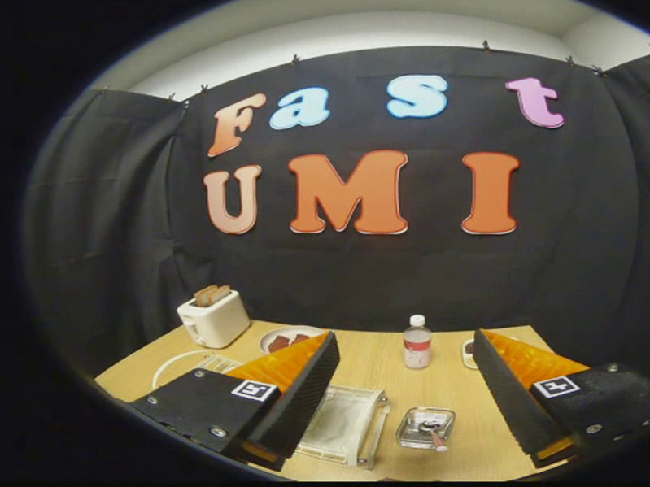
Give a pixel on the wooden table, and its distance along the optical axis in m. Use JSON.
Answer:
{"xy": [375, 363], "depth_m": 0.599}

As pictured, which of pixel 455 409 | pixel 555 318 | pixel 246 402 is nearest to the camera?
pixel 246 402

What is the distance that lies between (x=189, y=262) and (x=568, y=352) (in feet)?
5.057

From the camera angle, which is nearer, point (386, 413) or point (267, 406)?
point (267, 406)

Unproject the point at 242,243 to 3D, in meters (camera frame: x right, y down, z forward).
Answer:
(-0.301, 0.000, 0.928)

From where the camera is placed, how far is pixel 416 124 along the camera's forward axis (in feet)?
2.067

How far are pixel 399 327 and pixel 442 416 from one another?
1.360 ft

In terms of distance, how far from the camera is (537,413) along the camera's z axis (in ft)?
0.150

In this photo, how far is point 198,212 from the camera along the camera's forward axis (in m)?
1.003

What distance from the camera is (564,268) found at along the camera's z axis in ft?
1.756

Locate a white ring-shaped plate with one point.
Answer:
(179, 363)

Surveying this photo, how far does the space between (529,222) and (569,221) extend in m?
0.136

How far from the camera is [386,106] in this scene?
0.650 meters

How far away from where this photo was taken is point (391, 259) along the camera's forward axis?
2.394ft

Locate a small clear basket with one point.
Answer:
[425, 428]

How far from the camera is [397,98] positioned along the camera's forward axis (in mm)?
635

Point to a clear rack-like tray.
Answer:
(345, 425)

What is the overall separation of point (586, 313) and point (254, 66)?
1.599 meters

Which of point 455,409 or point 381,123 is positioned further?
point 381,123

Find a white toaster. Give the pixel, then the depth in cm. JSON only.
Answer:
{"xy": [213, 319], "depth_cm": 66.8}

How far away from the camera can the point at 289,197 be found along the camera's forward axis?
2.678ft

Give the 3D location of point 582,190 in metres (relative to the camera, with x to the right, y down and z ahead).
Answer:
(0.705, -0.182, 0.474)

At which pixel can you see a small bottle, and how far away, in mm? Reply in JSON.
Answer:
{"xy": [417, 341], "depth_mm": 478}
